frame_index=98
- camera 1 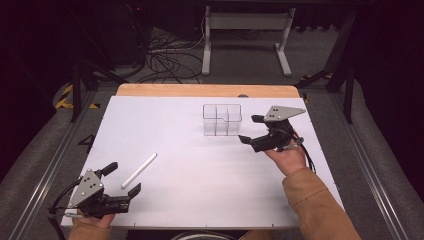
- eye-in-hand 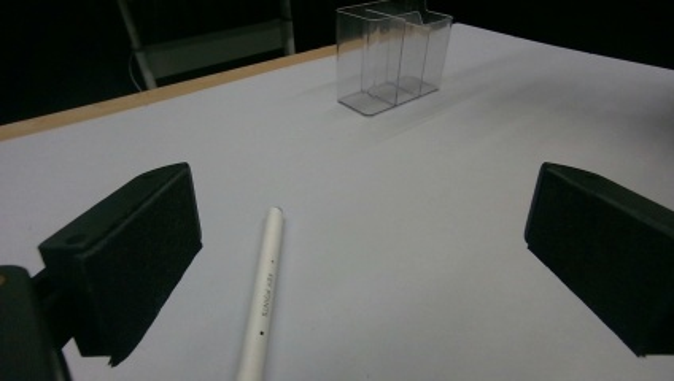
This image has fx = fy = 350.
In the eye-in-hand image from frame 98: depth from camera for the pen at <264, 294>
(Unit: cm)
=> 20.3cm.
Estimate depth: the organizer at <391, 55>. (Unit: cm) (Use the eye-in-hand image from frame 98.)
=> 36.5cm.
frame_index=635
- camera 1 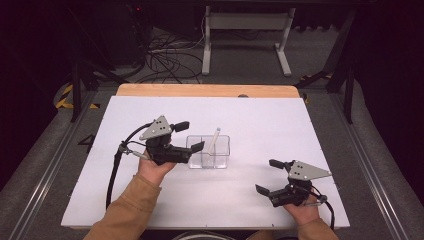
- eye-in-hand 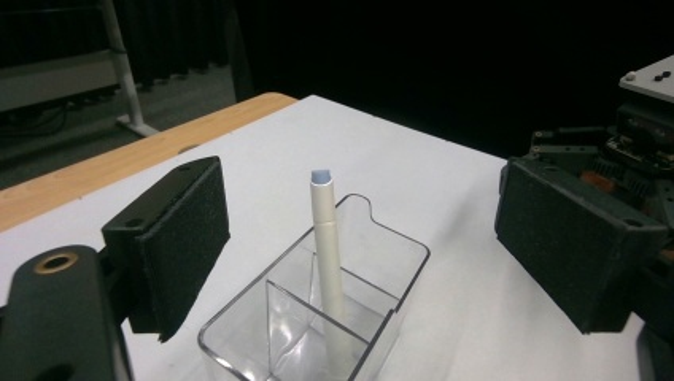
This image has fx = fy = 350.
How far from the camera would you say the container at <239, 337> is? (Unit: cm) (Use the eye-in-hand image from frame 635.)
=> 16.4cm.
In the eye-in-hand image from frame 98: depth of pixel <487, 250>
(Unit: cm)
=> 23.8cm.
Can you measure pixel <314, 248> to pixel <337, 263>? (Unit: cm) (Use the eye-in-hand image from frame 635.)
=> 1.9cm.
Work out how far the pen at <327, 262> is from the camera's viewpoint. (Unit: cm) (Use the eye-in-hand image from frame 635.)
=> 19.7cm.
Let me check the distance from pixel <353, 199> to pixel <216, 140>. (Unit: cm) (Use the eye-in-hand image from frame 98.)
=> 17.1cm.
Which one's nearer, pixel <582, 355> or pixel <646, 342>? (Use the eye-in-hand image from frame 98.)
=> Pixel <646, 342>.
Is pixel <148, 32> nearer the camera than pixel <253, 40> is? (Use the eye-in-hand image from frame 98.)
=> Yes.
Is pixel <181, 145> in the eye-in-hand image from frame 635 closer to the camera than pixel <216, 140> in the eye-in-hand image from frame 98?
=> No.
